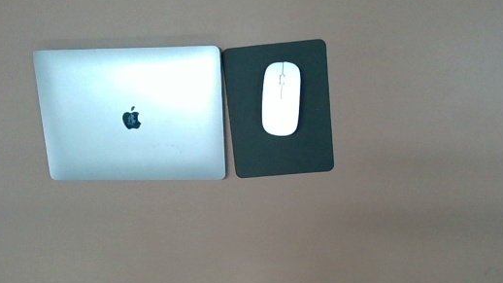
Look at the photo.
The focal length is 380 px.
Would it be a mistake to say the silver laptop is smaller than the white mouse?
[A] no [B] yes
-> B
Suppose each object is pasted where the other one was. Is the white mouse now to the right or left of the silver laptop?
[A] right [B] left
-> B
On a crowded shelf, which would be easier to squeeze into a gap, the white mouse or the silver laptop?
[A] the silver laptop [B] the white mouse
-> B
To move the view from the white mouse over to the silver laptop, should the frame pan left or right?
[A] left [B] right
-> A
